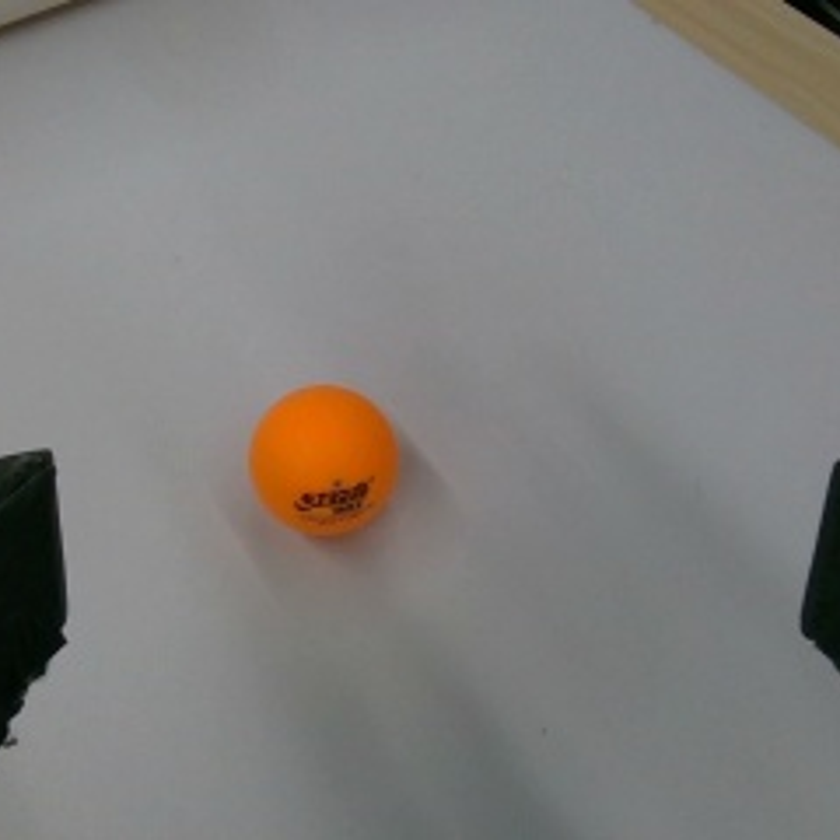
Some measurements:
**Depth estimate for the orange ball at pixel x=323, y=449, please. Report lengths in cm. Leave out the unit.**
18.9

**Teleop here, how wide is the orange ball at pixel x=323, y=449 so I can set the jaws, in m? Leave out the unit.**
0.038

